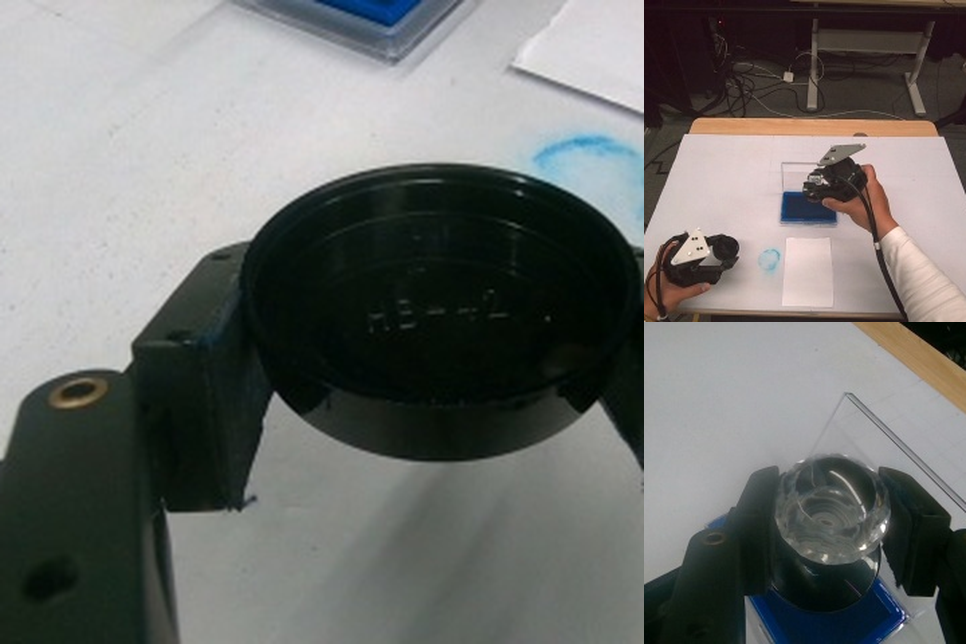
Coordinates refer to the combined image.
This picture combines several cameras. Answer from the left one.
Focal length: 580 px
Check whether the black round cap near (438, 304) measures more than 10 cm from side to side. no
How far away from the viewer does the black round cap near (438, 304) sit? Roughly 107 mm from the viewpoint.
